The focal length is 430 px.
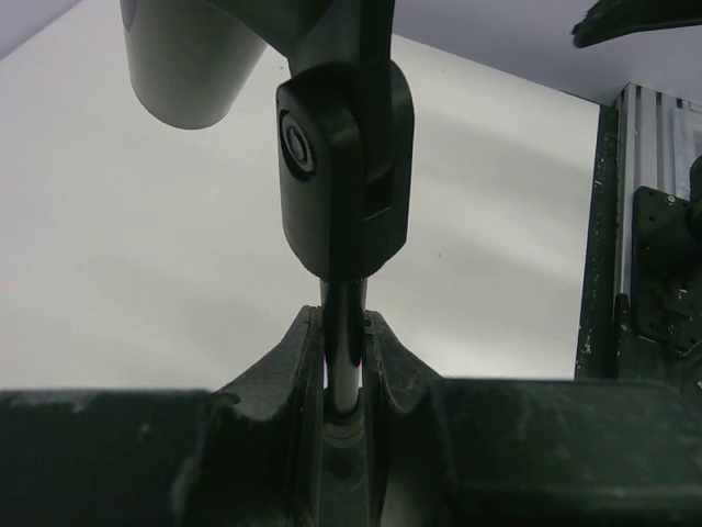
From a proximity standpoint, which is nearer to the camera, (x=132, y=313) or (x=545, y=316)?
(x=132, y=313)

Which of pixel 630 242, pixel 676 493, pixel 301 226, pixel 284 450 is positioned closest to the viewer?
pixel 676 493

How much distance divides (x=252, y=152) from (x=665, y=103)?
58.2 centimetres

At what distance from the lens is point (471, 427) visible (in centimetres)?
3.3

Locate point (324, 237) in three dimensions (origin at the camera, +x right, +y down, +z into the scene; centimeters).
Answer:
(-0.5, -0.5, 7.9)

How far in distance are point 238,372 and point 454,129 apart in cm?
38.1

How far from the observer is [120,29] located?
549mm

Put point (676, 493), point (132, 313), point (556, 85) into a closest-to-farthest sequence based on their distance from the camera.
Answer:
point (676, 493)
point (132, 313)
point (556, 85)

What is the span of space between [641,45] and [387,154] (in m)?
0.703

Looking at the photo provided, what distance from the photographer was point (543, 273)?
17.36 inches

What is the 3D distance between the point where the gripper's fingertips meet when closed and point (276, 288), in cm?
25.6

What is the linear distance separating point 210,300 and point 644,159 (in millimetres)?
553

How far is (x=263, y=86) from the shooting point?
0.527 m

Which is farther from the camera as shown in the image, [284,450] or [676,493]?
[284,450]

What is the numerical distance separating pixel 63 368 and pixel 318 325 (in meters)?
0.315

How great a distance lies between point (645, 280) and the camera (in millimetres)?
439

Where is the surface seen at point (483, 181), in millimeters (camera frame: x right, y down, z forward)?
(150, -96, 494)

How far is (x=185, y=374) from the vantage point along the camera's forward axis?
1.142 ft

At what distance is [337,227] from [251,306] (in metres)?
0.322

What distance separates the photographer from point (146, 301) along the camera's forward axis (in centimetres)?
37.5

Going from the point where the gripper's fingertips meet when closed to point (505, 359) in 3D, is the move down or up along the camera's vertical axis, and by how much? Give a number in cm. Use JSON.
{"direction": "down", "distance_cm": 6.7}

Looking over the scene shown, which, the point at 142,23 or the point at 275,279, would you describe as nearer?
the point at 142,23

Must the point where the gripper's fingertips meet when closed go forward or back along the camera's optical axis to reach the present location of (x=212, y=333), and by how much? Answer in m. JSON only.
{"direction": "forward", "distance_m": 0.219}

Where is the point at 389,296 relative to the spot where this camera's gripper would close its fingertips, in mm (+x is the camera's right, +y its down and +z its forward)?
(39, 11, 257)

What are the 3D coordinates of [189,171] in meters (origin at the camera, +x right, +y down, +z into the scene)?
(-0.171, -0.098, 0.450)

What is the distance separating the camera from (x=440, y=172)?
1.614ft

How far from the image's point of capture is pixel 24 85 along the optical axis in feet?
1.581
